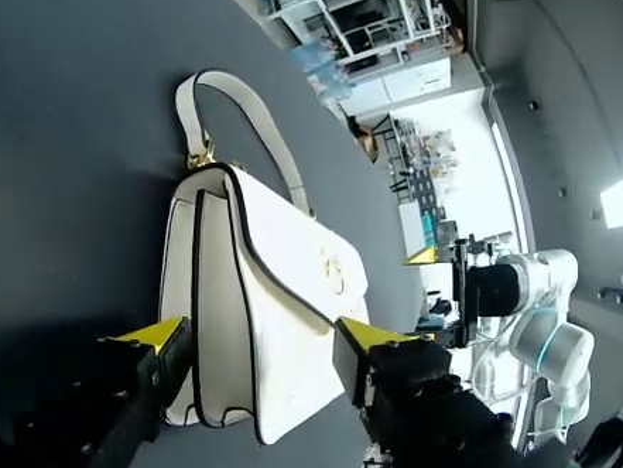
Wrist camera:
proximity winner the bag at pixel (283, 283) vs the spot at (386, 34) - The bag at pixel (283, 283).
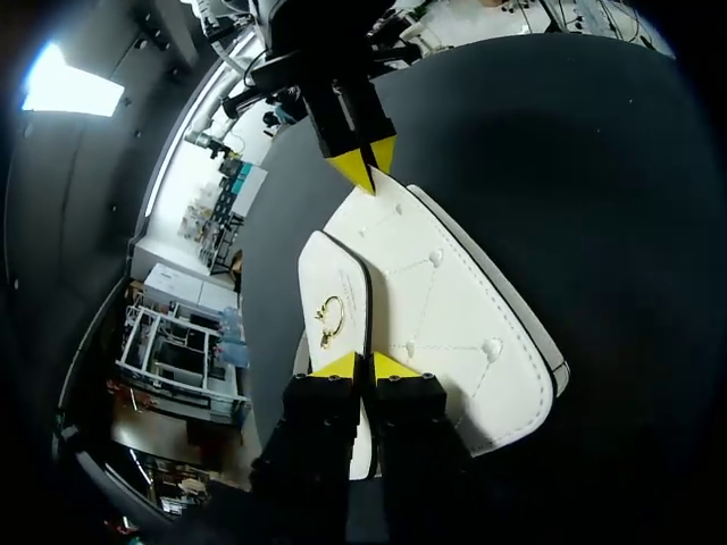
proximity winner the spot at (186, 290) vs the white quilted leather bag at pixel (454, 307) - The white quilted leather bag at pixel (454, 307).
